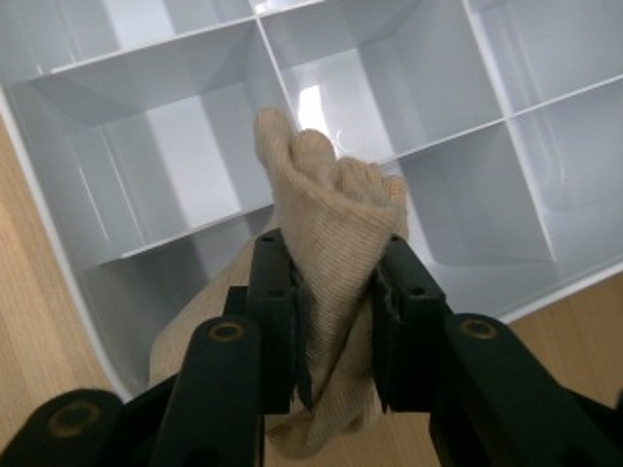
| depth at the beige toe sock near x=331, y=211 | 8.2 centimetres |
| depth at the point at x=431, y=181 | 21.6 centimetres |
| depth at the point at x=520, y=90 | 23.3 centimetres |
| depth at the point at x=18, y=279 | 17.4 centimetres |
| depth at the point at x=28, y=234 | 17.5 centimetres |
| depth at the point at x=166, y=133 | 18.7 centimetres |
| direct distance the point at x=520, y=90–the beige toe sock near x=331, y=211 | 20.0 centimetres |
